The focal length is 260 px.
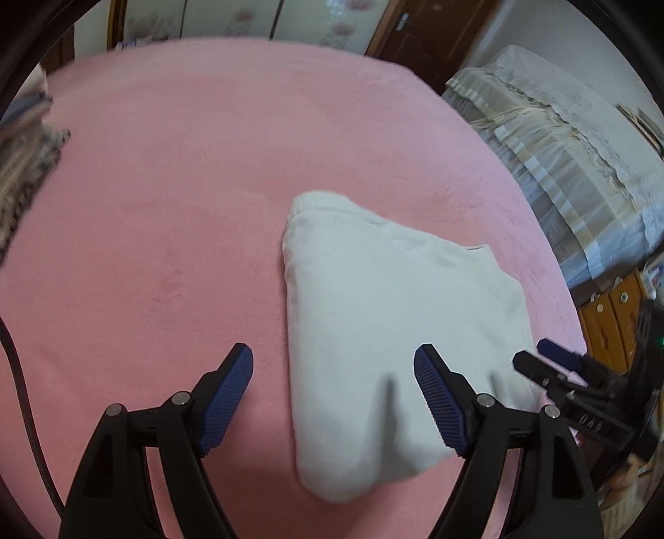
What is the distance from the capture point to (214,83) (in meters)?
0.397

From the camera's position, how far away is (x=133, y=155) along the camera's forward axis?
0.797ft

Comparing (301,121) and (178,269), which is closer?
(178,269)

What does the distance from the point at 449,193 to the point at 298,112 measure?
0.294 m

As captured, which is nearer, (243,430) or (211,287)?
(243,430)

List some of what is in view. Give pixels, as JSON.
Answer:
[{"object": "garment", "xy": [386, 331]}]

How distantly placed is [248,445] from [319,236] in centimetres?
17.3

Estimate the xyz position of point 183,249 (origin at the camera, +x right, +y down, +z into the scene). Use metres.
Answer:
(-0.134, -0.030, 0.204)

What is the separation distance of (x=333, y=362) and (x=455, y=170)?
439 mm

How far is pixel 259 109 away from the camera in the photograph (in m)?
0.357

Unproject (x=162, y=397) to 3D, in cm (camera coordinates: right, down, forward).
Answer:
(-12.4, 8.5, 14.5)

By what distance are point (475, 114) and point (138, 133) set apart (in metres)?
1.596

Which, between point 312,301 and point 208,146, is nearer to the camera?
point 312,301

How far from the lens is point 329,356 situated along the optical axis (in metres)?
0.167

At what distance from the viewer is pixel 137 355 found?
15.2 cm

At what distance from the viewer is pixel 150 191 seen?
0.223 m

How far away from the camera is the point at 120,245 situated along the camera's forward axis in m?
0.186

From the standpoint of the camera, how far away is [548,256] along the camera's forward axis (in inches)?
15.90
